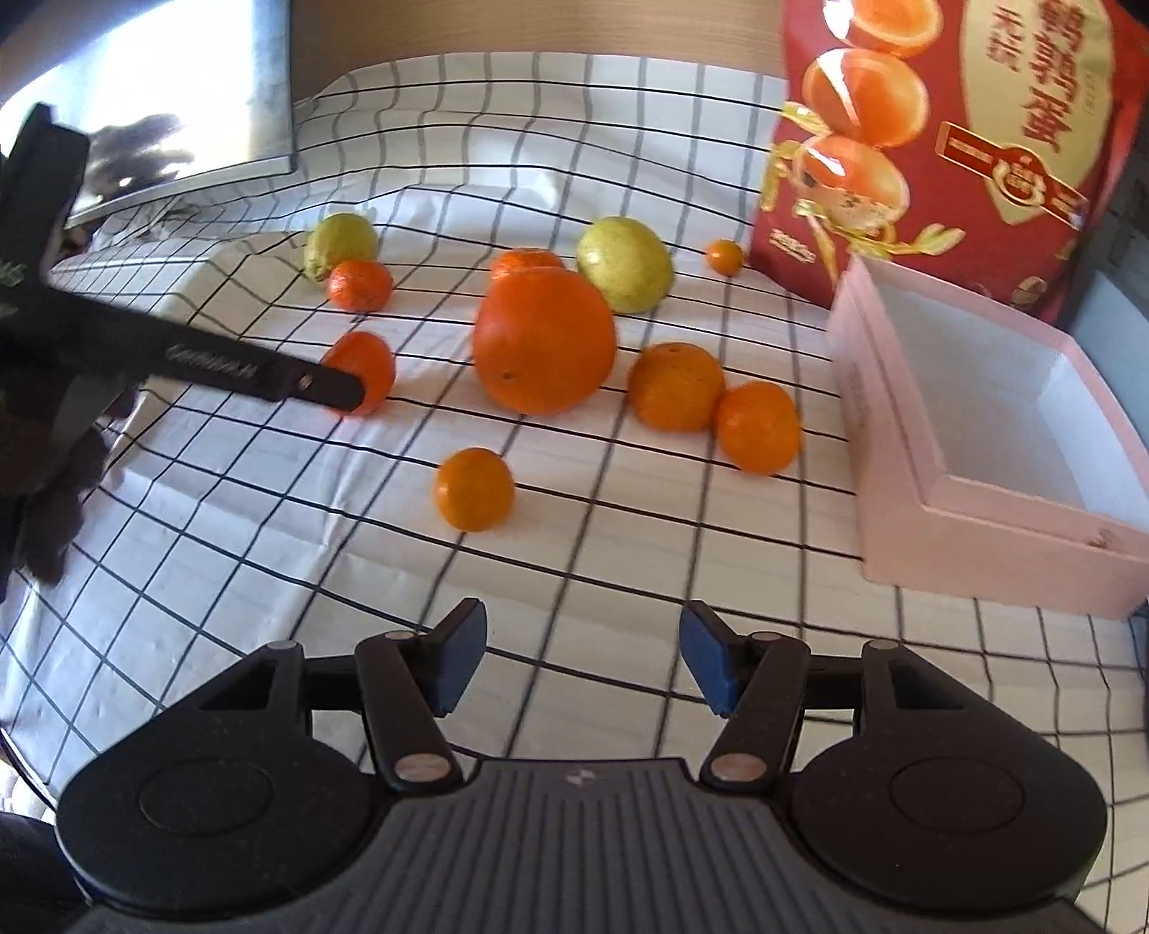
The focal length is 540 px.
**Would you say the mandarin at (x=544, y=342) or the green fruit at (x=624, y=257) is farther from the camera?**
the green fruit

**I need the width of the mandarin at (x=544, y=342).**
roughly 6.6cm

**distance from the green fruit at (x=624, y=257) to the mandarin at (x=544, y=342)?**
roughly 11.6cm

